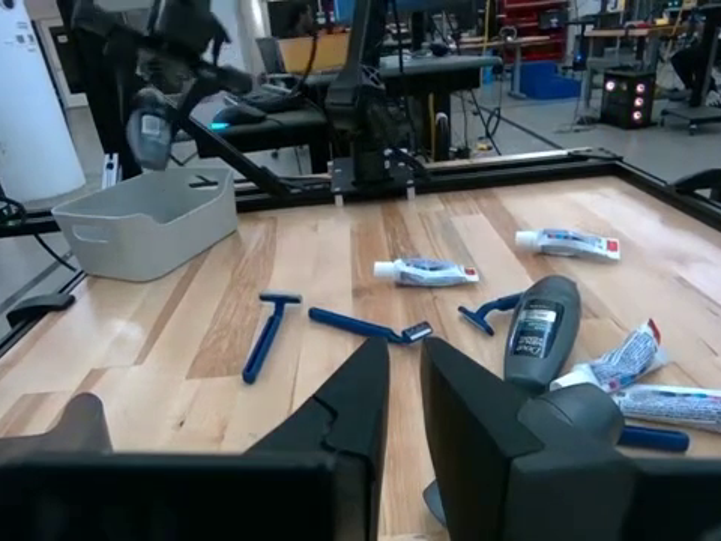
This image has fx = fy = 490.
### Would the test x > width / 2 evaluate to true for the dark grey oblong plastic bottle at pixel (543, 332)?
yes

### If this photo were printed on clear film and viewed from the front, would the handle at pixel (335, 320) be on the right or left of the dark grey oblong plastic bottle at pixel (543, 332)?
left

